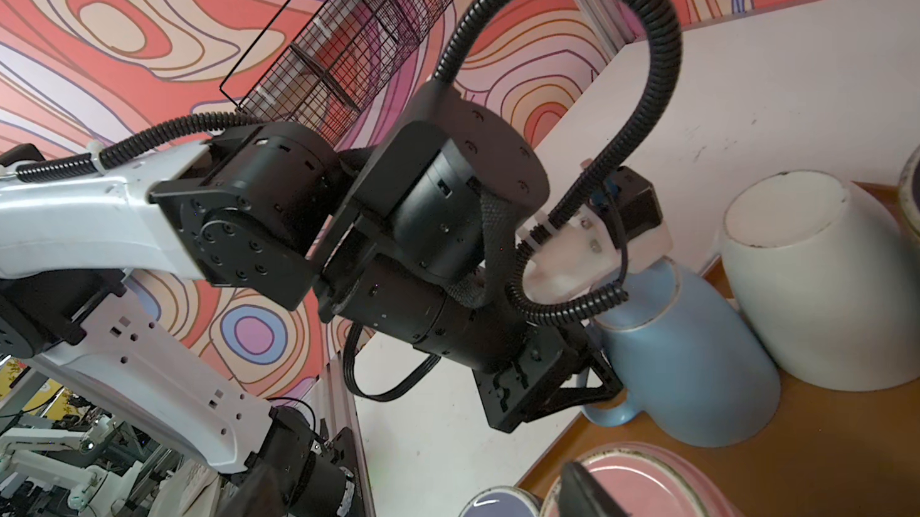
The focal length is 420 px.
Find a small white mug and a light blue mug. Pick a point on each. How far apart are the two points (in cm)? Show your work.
Small white mug: at (818, 269), depth ≈ 19.9 cm
Light blue mug: at (692, 363), depth ≈ 23.4 cm
Offset across the image ≈ 6.3 cm
Depth offset = 23.4 − 19.9 = 3.5 cm
Distance = √(offset across the image² + depth offset²) = √(6.3² + 3.5²) = 7.2 cm
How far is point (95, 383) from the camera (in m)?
0.354
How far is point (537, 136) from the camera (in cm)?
78.7
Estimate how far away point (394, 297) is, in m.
0.217
